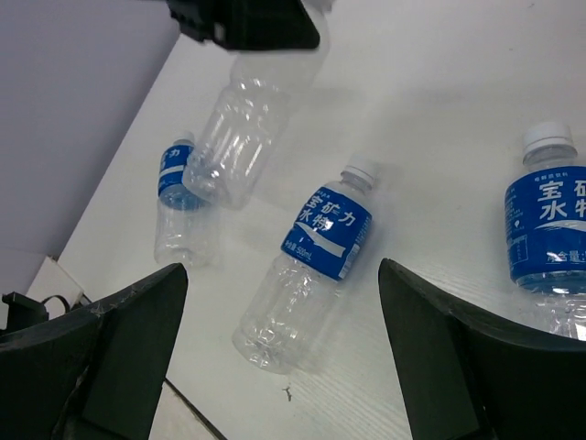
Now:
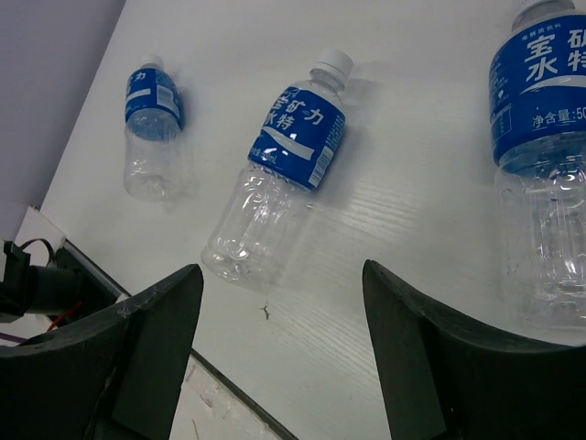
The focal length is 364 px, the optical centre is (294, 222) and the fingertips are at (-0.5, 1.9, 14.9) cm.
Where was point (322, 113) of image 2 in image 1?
[354, 215]
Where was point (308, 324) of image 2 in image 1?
[330, 411]
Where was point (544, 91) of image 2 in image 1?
[556, 231]
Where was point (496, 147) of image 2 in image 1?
[514, 269]
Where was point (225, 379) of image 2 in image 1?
out of view
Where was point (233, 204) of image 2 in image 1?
[264, 288]
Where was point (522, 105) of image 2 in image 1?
[537, 239]
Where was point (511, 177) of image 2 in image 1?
[527, 291]
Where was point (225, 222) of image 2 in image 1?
[256, 306]
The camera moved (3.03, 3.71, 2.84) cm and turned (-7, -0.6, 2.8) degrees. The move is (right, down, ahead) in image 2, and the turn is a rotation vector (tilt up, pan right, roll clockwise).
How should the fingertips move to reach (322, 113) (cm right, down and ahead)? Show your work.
Same point in image 1: (354, 215)
Lens distortion: small
Corrected for the turn = (354, 215) rotated by (7, 0.6, -2.8) degrees = (357, 167)
Parallax in y = 167 - 113 = 54 px
Pixels from centre = 167 - 222 = -55 px
Depth = (focal length · move down - pixels from centre · move ahead) / parallax = (364 · 3.71 - (-55) · 2.84) / 54 = (1350.44 - (-156.2)) / 54 = 1506.64 / 54 = 27.9 cm
Right of the camera = (x - centre x) · depth / focal length = (322 - 294) · 27.9 / 364 = 2.1 cm
Down from the camera = (y - centre y) · depth / focal length = (113 - 222) · 27.9 / 364 = -8.4 cm
Offset = (right, down, depth) - fingertips = (2.1, -8.4, 27.9) - (-0.5, 1.9, 14.9) = (2.6, -10.3, 13.0) cm
Is that point where the fingertips would close? no
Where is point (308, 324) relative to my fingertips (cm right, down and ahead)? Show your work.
Same point in image 1: (330, 411)
Lens distortion: small
Corrected for the turn = (330, 411) rotated by (7, 0.6, -2.8) degrees = (340, 356)
Parallax in x = 340 - 308 = 32 px
Pixels from centre = 340 - 294 = 46 px
Depth = (focal length · move right - pixels from centre · move ahead) / parallax = (364 · 3.03 - 46 · 2.84) / 32 = (1102.92 - 130.64) / 32 = 972.28 / 32 = 30.4 cm
Right of the camera = (x - centre x) · depth / focal length = (308 - 294) · 30.4 / 364 = 1.2 cm
Down from the camera = (y - centre y) · depth / focal length = (324 - 222) · 30.4 / 364 = 8.5 cm
Offset = (right, down, depth) - fingertips = (1.2, 8.5, 30.4) - (-0.5, 1.9, 14.9) = (1.7, 6.6, 15.5) cm
Is that point where the fingertips would close? no
